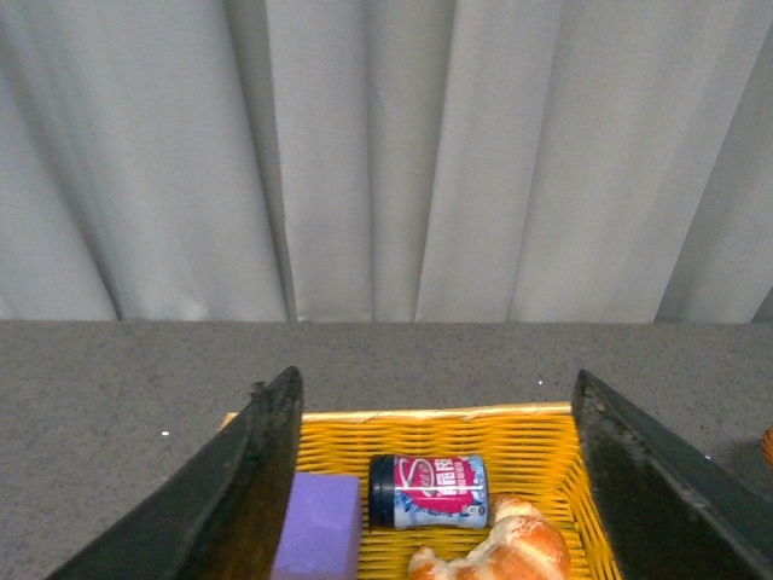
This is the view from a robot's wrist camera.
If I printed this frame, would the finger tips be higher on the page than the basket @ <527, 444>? Yes.
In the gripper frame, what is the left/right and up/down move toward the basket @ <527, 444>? The gripper should go 0.092 m to the right and 0.199 m down.
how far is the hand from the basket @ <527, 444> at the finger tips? The basket @ <527, 444> is 0.277 m away.
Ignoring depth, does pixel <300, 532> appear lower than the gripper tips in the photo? Yes.
